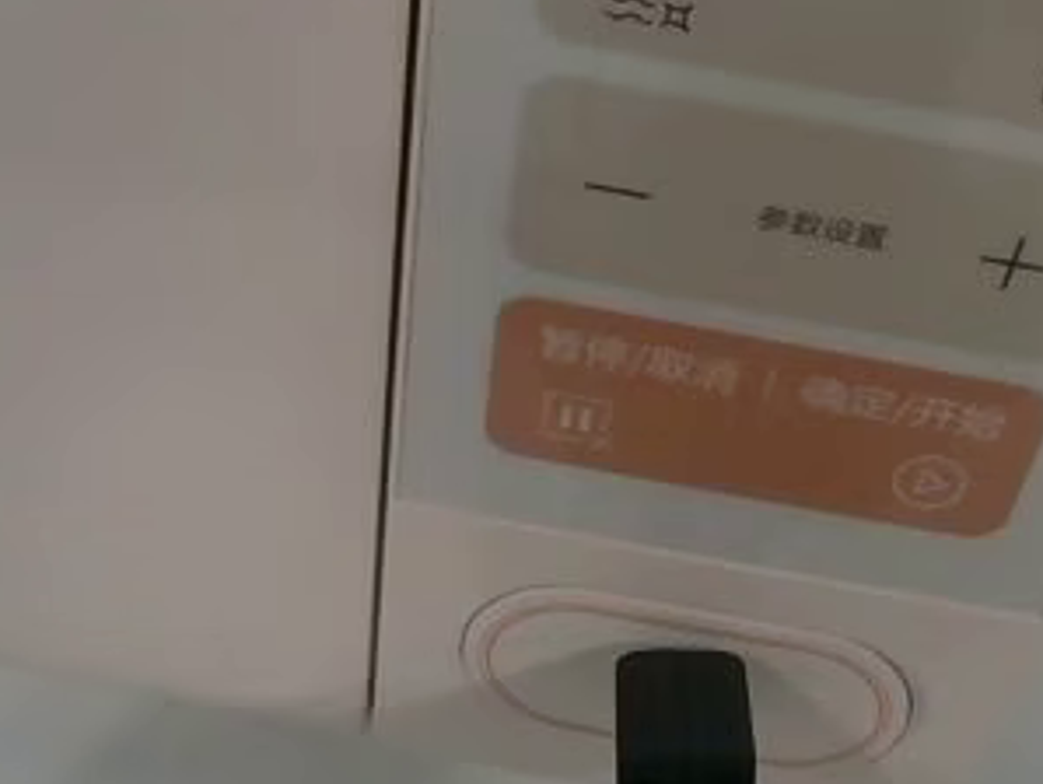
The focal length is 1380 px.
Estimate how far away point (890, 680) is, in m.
0.17
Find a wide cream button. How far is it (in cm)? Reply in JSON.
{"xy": [547, 656], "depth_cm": 17.5}
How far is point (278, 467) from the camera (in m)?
0.16
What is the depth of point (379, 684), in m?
0.18
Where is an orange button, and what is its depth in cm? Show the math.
Location: (761, 407)
Endpoints: (493, 370), (1026, 468)
Apparent size = sqrt((1026 - 493)^2 + (468 - 370)^2) = 542 px
Physical size: about 5.8 cm
Distance = focal length * physical size / apparent size = 1380 * 5.8 / 542 = 14.8 cm
